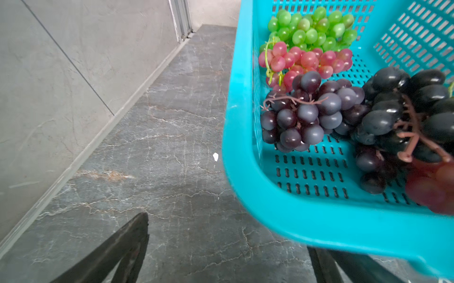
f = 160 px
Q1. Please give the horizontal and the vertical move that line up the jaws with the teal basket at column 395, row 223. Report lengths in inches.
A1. 2.2 inches to the right and 1.6 inches up

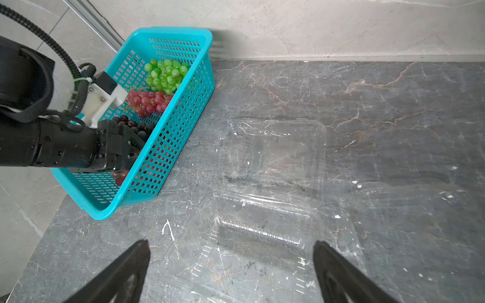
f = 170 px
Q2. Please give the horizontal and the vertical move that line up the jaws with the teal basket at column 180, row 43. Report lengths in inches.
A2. 4.6 inches to the left and 4.7 inches up

